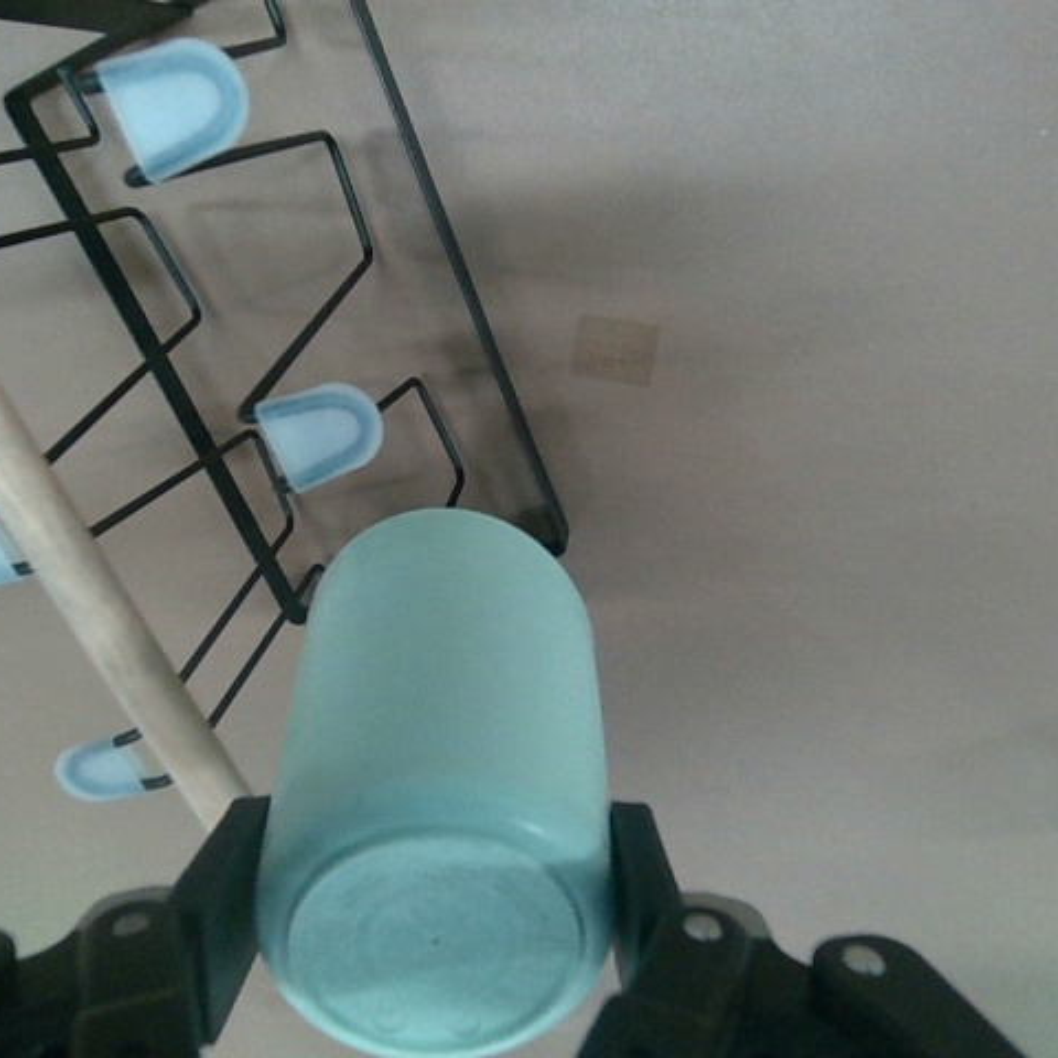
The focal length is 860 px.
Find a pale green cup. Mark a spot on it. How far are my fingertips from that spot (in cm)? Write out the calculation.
Where the fingertips would meet: pixel (447, 843), depth ~ 16.4 cm
Pale green cup: pixel (437, 869), depth ~ 12.5 cm
Ahead = object depth - fingertip depth = 12.5 - 16.4 = -3.9 cm
Right of the fingertips ~ 0.1 cm
Down from the fingertips ~ -1.0 cm
Distance = sqrt(ahead**2 + right**2 + down**2) = sqrt((-3.9)**2 + 0.1**2 + (-1.0)**2) = 4.0 cm
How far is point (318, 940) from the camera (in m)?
0.13
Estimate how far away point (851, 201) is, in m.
0.28
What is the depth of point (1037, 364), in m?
0.30
